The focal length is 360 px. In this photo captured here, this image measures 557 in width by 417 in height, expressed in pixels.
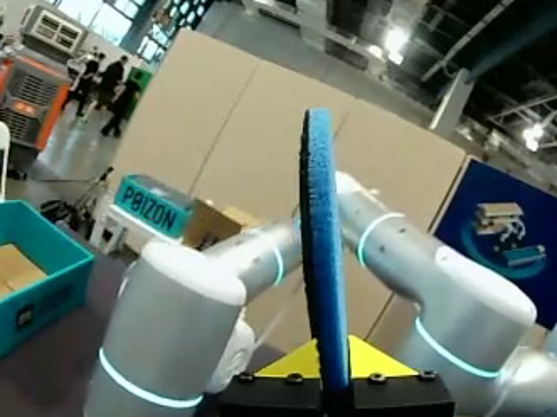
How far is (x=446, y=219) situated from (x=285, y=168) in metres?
1.09

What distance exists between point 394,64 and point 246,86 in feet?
20.24

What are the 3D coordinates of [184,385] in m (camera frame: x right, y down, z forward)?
(-0.079, 0.138, 0.249)

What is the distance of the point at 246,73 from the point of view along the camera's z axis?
2418mm

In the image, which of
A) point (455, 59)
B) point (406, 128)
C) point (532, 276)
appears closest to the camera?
point (532, 276)

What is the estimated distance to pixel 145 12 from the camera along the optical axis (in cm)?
740.0

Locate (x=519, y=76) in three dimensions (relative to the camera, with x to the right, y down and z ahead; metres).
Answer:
(4.904, -2.804, 5.794)

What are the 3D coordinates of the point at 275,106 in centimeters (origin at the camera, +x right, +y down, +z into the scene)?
(-3.6, -69.6, 238.1)

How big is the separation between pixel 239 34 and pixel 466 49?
17.205 ft

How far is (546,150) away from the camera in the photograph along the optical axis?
22.392 feet

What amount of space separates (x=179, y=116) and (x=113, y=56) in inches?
239.95

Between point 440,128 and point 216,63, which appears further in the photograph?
point 440,128

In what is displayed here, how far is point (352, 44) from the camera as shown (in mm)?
7285

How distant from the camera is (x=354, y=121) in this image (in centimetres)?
220.7

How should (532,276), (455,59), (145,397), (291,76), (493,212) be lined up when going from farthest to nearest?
1. (455,59)
2. (291,76)
3. (493,212)
4. (532,276)
5. (145,397)

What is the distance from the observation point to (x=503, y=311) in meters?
0.30

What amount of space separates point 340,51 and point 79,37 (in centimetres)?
630.9

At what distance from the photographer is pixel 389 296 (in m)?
2.09

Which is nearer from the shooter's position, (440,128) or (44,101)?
(44,101)

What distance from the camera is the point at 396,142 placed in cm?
210.9

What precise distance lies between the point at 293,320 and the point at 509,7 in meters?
6.06

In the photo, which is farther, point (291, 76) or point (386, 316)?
point (291, 76)

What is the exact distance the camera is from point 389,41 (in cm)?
677.4
